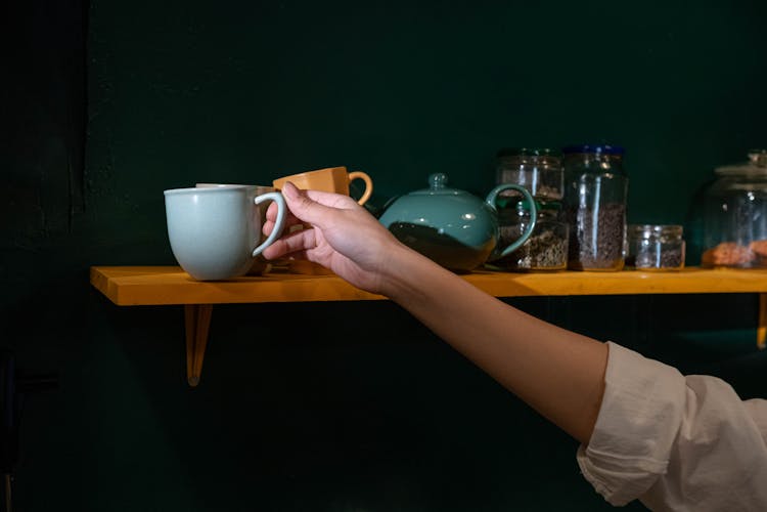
the teal teapot distance to camera (metres): 1.20
spatial distance point (x=380, y=1) to the shirt cuff located at (x=632, y=426) (metres): 0.67
the blue jar lid located at (x=594, y=148) vs the yellow mug located at (x=328, y=181) farther: blue jar lid
estimated depth of the shirt cuff (metres): 0.99
the white ceramic mug located at (x=219, y=228) z-depth (metres): 1.08
point (x=268, y=290) depth (from camera) (metres): 1.12
lens-to-point (x=380, y=1) distance (metres): 1.40
lens-to-glass jar located at (x=595, y=206) distance (metres): 1.40
